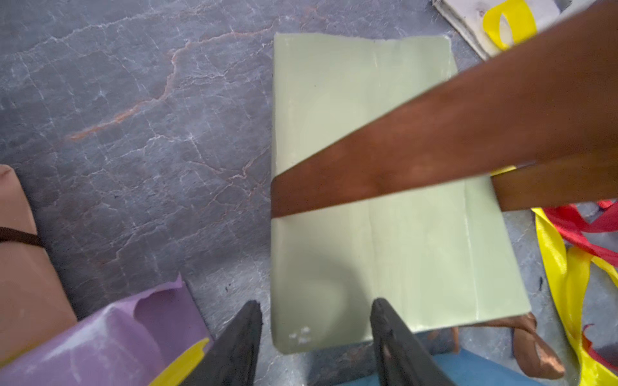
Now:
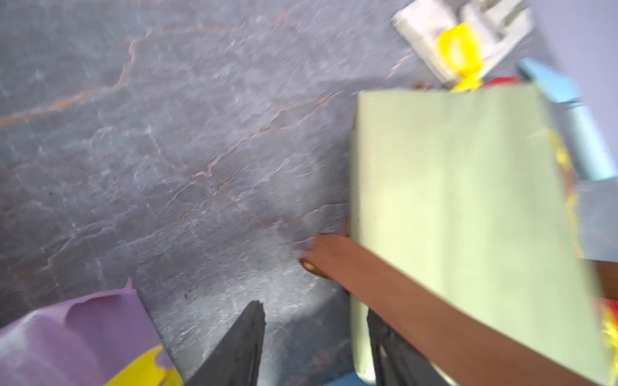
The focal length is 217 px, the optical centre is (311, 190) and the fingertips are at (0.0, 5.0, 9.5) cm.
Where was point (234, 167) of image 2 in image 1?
[267, 169]
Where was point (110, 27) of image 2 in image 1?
[156, 41]
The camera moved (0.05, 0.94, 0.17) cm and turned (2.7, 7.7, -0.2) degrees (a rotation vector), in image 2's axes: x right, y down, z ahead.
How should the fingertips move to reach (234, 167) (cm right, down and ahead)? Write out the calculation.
Same point in image 1: (267, 169)
Lens distortion: small
Without the rotation = (267, 169) rotated by (-2.7, -7.7, 0.2) degrees = (236, 178)
Parallax in y = 178 - 167 = 11 px
Pixels from centre = 178 - 190 = -12 px
Depth = (focal length * move down - pixels from centre * move ahead) / parallax = (217 * 0.94 - (-12) * 0.17) / 11 = (203.98 - (-2.04)) / 11 = 206.02 / 11 = 18.7 cm
Right of the camera ≈ -6.6 cm
Down from the camera ≈ -1.8 cm
From the fingertips = (right, down, depth) - fingertips = (-6.6, -1.8, 18.7) - (0.0, 5.0, 9.5) = (-6.6, -6.8, 9.2) cm
Is that point where the fingertips would close? no
